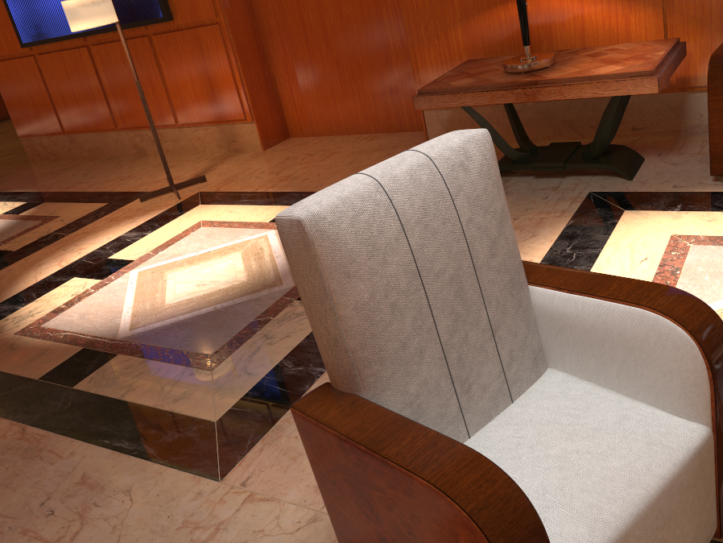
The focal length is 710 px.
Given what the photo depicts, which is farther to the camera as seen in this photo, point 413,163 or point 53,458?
point 53,458

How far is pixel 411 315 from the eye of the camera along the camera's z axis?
4.74 feet

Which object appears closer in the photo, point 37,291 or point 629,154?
point 629,154

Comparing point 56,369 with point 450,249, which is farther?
point 56,369

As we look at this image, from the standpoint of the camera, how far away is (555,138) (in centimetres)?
446

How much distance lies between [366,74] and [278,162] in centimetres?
94

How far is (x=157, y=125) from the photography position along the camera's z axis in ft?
20.5

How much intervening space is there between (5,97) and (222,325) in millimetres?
5458

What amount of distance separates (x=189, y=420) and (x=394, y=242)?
1439 mm

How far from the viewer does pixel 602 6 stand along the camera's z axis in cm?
390

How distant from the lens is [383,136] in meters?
5.43

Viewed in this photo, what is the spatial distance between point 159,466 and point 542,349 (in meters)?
1.32

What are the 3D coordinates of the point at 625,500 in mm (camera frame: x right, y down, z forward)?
(488, 423, 1334)

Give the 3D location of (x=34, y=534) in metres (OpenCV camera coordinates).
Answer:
(-0.97, 0.78, 2.19)

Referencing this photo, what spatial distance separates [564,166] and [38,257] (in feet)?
10.7

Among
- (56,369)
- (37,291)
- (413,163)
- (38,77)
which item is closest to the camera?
(413,163)

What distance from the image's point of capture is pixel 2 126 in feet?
34.6

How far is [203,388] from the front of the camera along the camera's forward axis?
2.72m

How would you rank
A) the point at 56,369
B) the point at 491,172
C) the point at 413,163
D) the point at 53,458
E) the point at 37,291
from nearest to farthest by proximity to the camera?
the point at 413,163, the point at 491,172, the point at 53,458, the point at 56,369, the point at 37,291

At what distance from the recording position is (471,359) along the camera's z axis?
5.09 ft

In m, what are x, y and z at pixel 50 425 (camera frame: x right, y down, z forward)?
(-1.15, 0.57, 2.72)

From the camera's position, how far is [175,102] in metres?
6.01

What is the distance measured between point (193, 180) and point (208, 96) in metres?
0.90
